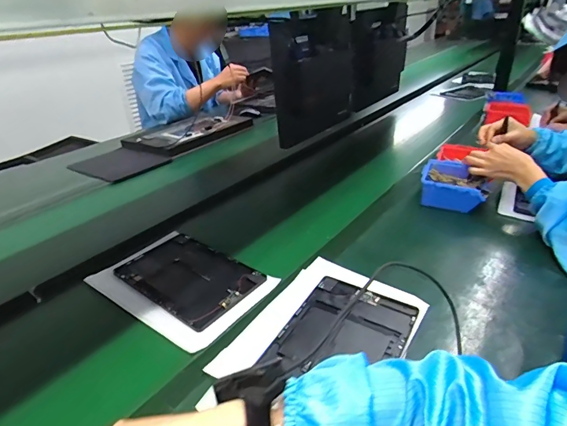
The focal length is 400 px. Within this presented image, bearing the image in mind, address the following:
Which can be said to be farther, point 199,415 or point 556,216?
point 556,216

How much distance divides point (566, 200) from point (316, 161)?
758mm

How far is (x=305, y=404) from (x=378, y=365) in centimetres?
8.0

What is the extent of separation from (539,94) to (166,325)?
3.806 ft

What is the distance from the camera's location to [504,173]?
29.71 inches

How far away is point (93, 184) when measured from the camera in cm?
109.2

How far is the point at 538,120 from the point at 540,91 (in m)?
0.191

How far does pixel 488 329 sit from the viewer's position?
55.8 centimetres

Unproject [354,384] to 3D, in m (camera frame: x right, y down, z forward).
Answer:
(0.059, 0.141, 0.326)

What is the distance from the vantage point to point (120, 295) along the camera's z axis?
66.6cm

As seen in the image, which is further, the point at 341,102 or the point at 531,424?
the point at 341,102

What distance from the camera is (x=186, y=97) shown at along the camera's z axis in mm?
1530

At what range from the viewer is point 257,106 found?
1515mm

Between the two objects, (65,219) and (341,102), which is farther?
(341,102)

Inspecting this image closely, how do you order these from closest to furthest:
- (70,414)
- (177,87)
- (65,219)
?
(70,414) → (65,219) → (177,87)

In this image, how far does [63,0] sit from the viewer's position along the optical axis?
309 mm

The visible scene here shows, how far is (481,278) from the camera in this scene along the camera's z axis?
64.0 cm

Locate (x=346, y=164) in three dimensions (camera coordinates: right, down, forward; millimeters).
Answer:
(209, -161, 1308)

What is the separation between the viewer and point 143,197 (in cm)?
105.6

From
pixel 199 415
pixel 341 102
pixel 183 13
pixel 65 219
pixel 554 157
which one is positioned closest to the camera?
pixel 199 415

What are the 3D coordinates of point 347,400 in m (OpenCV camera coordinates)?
(0.050, 0.148, 0.313)

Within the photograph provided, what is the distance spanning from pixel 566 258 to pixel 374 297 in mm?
314

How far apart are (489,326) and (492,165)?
1.119 feet
